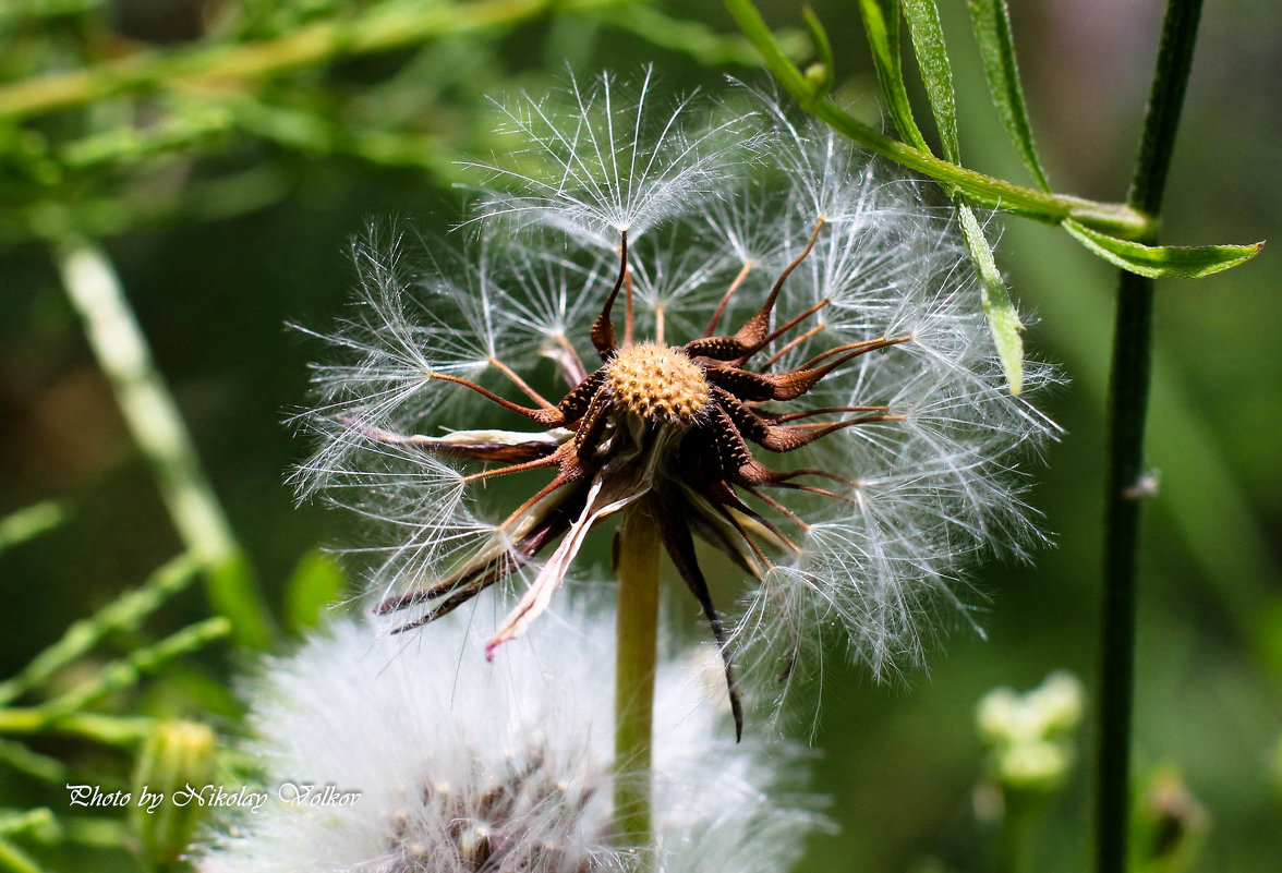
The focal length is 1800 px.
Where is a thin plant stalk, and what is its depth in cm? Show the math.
Pixel: (161, 437)
Edges: (73, 245), (262, 645)
Apparent size = √((262 - 73)² + (645 - 245)²) = 442 px
True size ≈ 3.8 cm
Depth = focal length · true size / apparent size = 1800 · 3.8 / 442 = 15.5 cm
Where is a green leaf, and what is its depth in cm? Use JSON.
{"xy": [1162, 254], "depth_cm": 8.4}
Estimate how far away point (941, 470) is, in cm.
9.7
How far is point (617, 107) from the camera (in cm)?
10.7
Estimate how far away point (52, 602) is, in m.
0.184
